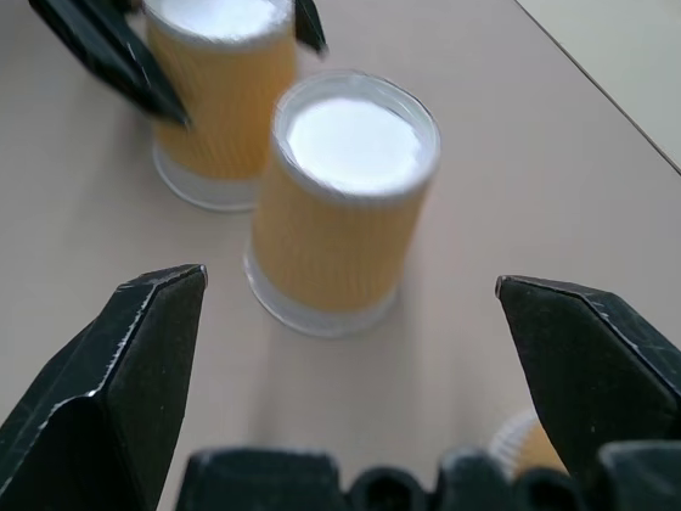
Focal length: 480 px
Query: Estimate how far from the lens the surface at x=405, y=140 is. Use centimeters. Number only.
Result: 16
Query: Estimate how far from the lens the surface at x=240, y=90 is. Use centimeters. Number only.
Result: 19
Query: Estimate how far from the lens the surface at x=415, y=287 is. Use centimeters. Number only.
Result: 24
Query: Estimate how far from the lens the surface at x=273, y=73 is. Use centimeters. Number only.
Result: 19
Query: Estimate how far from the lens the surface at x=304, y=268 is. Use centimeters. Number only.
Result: 18
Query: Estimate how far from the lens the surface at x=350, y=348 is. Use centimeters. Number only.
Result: 21
